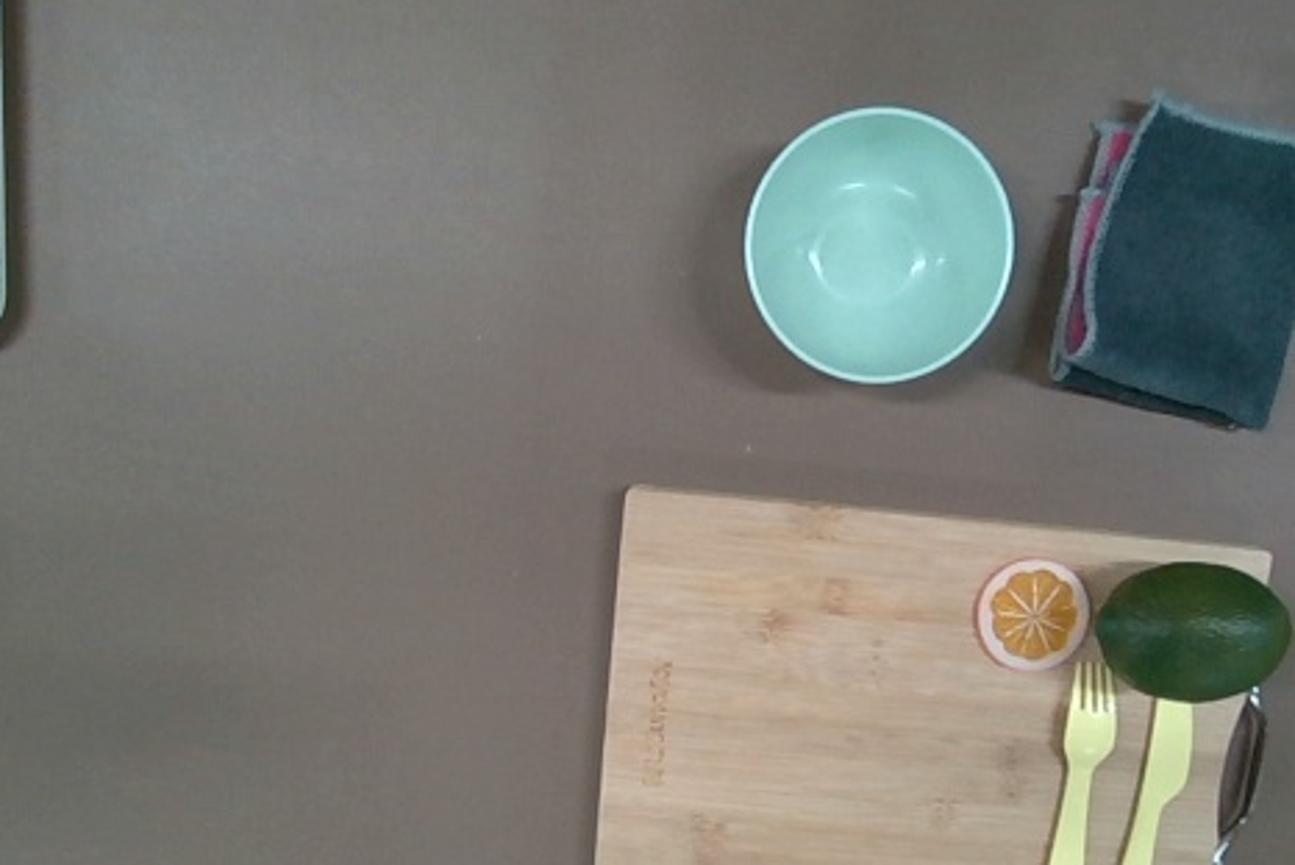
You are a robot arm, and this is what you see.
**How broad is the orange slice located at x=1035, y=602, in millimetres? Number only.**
56

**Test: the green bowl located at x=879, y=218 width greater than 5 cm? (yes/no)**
Yes

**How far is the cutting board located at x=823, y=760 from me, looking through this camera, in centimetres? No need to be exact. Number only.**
56

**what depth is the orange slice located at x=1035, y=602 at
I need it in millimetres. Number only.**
539

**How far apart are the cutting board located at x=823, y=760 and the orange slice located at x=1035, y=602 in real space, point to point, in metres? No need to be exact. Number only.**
0.14

